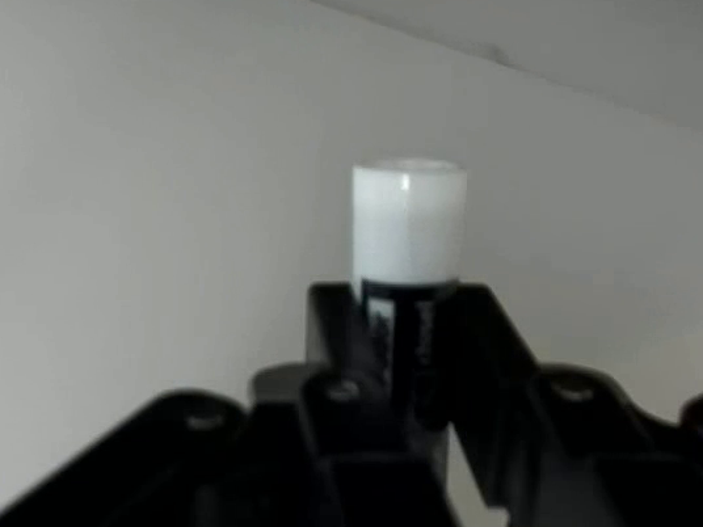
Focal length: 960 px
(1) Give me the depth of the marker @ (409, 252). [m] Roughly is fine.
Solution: Maybe 0.16 metres.
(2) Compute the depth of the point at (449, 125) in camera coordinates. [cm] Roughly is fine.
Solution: Around 43 centimetres.
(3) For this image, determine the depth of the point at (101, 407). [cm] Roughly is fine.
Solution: Close to 27 centimetres.
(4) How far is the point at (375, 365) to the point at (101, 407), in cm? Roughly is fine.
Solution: Just about 15 centimetres.
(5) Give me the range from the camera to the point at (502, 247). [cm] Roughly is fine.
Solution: 37 centimetres.
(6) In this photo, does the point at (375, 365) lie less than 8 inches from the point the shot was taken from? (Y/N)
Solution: Y
